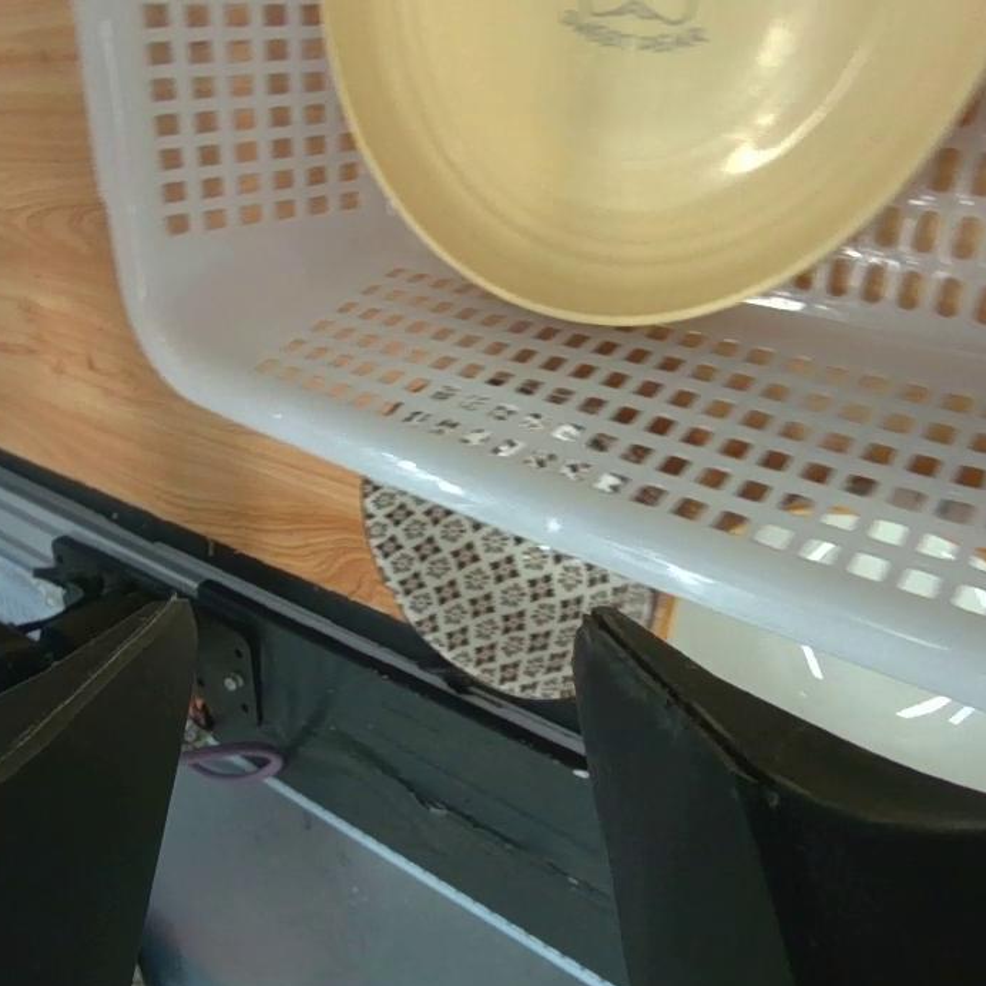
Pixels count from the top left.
**Along the line the hand is pointing, how far ahead of the fingertips does the patterned bowl located at (488, 609) lie (mm)? Leave out the unit.**
94

**Where's the patterned bowl located at (488, 609) relative to the claw, left or right?**
right

